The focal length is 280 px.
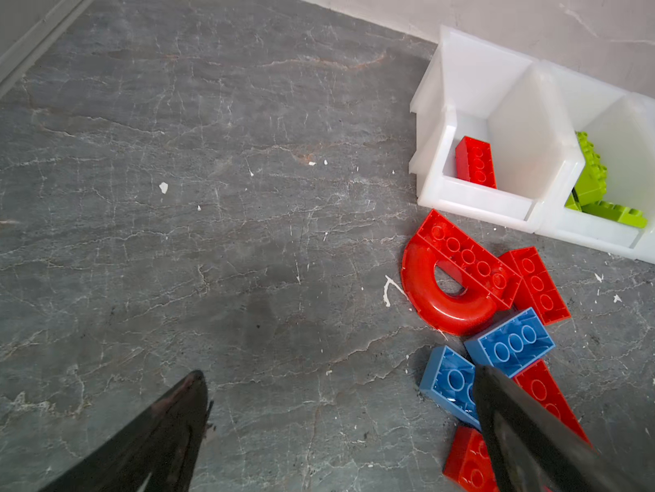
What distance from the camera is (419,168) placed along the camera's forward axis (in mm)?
267

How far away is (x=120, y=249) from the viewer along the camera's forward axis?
0.215 m

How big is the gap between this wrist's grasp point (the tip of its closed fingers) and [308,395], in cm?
11.3

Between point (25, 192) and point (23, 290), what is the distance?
74 millimetres

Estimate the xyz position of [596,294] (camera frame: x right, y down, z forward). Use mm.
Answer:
(279, 47, 269)

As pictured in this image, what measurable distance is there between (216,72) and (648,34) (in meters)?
0.641

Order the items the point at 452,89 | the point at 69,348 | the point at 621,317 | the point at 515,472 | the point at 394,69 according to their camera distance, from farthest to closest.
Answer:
the point at 394,69 > the point at 621,317 > the point at 452,89 > the point at 69,348 > the point at 515,472

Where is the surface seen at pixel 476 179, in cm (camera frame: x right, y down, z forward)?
(15.1, -6.3, 26.6)

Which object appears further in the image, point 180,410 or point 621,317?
point 621,317

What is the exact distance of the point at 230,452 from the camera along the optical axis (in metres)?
0.179

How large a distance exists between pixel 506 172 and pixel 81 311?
389 mm

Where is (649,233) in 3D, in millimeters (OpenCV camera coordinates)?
(314, -11, 248)

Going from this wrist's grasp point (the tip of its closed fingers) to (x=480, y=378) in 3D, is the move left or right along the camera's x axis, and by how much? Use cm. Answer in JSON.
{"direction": "right", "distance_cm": 4.4}

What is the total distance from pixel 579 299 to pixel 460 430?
0.614 feet

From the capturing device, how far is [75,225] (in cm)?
21.6

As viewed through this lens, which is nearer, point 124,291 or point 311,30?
point 124,291

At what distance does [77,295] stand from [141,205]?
7.2 cm

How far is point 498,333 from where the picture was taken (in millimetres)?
220

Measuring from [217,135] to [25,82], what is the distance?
16.7cm

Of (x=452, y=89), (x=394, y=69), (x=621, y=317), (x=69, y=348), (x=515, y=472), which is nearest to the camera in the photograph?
(x=515, y=472)

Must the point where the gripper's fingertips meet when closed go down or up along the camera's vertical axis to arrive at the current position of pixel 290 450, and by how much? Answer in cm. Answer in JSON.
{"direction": "down", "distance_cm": 7.5}

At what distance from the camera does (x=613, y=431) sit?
0.219 meters

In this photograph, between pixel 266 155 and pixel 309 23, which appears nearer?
pixel 266 155

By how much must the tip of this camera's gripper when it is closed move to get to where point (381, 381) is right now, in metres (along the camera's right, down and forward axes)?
(0.035, 0.046, 0.110)

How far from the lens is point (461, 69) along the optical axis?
29.5cm

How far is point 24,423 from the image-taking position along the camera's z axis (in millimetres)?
171

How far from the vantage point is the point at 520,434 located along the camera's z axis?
68 mm
